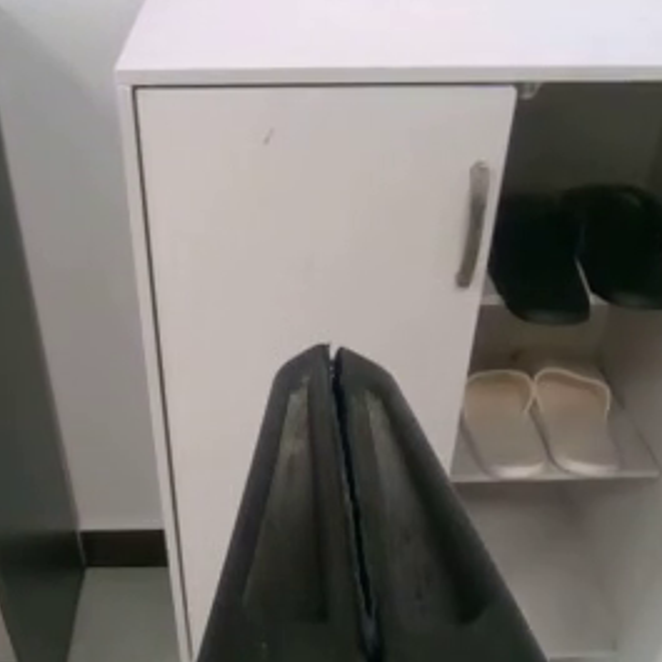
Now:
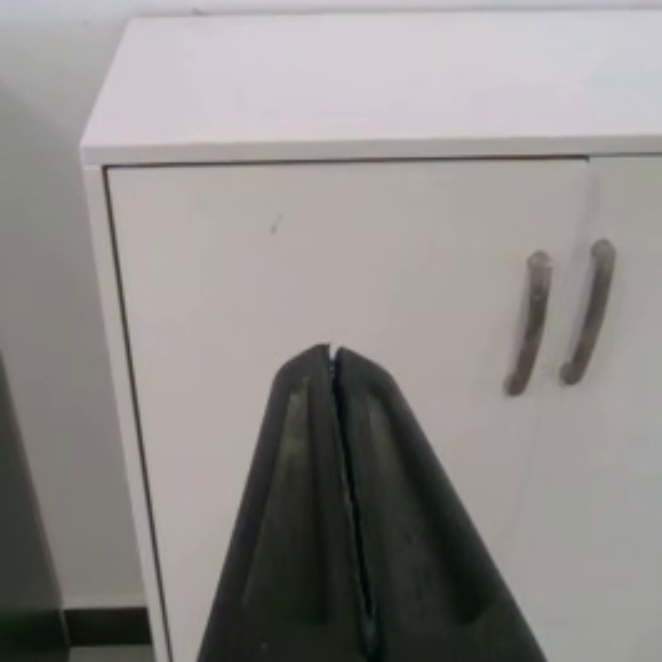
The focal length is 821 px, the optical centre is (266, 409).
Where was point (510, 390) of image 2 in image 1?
[460, 284]
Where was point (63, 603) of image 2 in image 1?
[80, 525]
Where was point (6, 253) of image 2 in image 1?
[39, 194]
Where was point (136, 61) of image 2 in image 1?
[157, 15]
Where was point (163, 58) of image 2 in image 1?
[179, 13]
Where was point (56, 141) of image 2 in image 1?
[85, 94]
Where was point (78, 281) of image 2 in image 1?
[101, 219]
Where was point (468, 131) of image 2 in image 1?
[419, 58]
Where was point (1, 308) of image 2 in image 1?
[33, 244]
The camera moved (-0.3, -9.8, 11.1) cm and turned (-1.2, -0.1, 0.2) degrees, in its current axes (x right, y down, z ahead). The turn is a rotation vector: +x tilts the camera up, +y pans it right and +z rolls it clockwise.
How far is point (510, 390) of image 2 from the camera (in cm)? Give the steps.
Same point in image 1: (460, 284)
Lens distortion: small
Without the rotation = (460, 284) rotated by (1.2, 0.1, -0.2) degrees = (462, 266)
Parallax in y = 266 - 390 = -124 px
Pixels from centre = 266 - 409 = -143 px
Depth = (focal length × move down - pixels from centre × move ahead) / parallax = (821 × (-9.8) - (-143) × 11.1) / (-124) = (-8045.8 - (-1587.3)) / (-124) = -6458.5 / (-124) = 52.1 cm
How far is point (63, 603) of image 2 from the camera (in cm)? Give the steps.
Same point in image 1: (80, 525)
Lens distortion: small
Without the rotation = (80, 525) rotated by (1.2, 0.1, -0.2) degrees = (82, 508)
Parallax in y = 508 - 603 = -95 px
Pixels from centre = 508 - 409 = 99 px
Depth = (focal length × move down - pixels from centre × move ahead) / parallax = (821 × (-9.8) - 99 × 11.1) / (-95) = (-8045.8 - 1098.9) / (-95) = -9144.7 / (-95) = 96.3 cm
